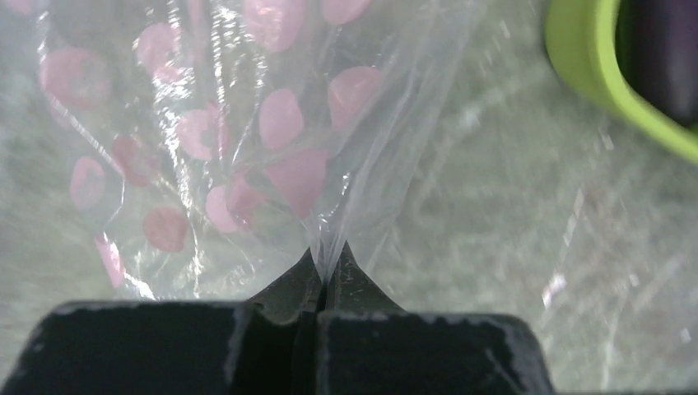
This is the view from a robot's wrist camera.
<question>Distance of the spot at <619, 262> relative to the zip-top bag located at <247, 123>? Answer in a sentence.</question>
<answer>The actual distance between the zip-top bag located at <247, 123> and the spot at <619, 262> is close to 13 in.</answer>
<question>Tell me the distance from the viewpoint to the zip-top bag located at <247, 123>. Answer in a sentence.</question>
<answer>The camera sees the zip-top bag located at <247, 123> at a depth of 9 in.</answer>
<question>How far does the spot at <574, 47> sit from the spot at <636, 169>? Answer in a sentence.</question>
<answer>From the spot at <636, 169> to the spot at <574, 47> it is 6 in.</answer>
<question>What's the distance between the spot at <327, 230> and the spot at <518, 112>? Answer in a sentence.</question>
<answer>The straight-line distance between the spot at <327, 230> and the spot at <518, 112> is 7 in.</answer>
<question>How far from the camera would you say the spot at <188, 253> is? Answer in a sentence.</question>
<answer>The depth of the spot at <188, 253> is 10 in.</answer>
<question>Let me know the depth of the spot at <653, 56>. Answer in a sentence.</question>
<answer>The z-distance from the camera to the spot at <653, 56> is 8 in.</answer>
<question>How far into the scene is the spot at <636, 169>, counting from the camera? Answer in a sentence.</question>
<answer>In this image, the depth of the spot at <636, 169> is roughly 11 in.</answer>
